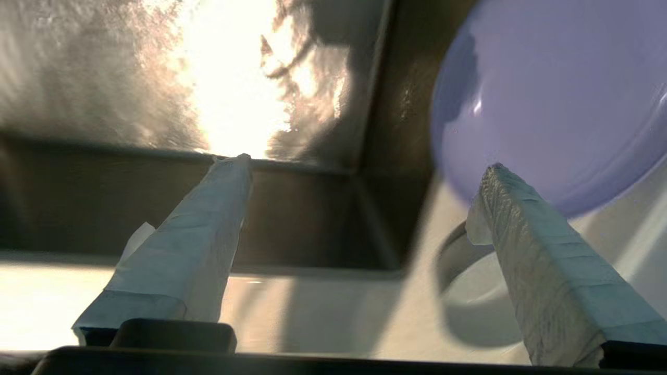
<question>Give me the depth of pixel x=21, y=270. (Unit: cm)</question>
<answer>I'd estimate 26.7 centimetres.</answer>
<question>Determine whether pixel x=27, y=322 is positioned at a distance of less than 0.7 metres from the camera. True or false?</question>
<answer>True</answer>
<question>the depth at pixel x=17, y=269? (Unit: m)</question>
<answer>It's 0.266 metres away.</answer>
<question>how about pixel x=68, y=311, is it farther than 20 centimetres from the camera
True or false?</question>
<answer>True</answer>
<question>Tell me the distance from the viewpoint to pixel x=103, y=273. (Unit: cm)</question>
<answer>Looks like 27.7 centimetres.</answer>
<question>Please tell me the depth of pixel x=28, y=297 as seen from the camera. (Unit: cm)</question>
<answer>Looks like 27.4 centimetres.</answer>
